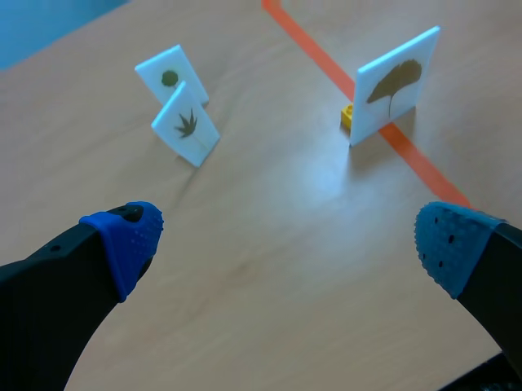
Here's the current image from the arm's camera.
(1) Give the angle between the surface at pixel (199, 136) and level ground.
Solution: 87 deg
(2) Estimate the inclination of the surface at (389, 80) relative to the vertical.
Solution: 3 deg
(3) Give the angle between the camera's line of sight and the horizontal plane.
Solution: 63 deg
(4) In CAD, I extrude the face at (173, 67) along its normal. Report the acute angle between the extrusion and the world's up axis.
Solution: 85 deg
